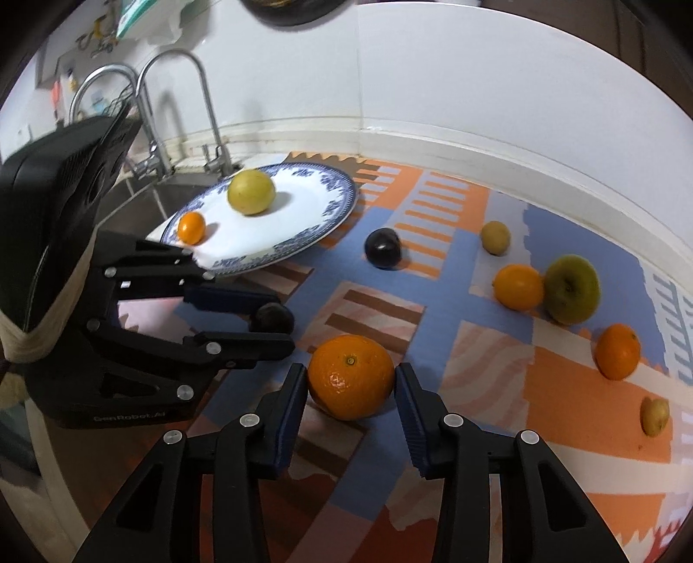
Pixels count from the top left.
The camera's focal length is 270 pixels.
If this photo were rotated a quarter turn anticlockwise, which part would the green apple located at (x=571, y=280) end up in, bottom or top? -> top
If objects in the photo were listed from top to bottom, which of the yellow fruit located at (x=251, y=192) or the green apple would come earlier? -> the yellow fruit
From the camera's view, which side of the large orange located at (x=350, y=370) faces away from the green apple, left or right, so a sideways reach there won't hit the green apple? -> left
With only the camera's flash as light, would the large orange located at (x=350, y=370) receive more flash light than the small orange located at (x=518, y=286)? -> yes
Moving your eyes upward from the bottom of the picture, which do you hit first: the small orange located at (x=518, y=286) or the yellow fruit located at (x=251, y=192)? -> the small orange
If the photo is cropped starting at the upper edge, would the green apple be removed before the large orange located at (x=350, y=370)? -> yes
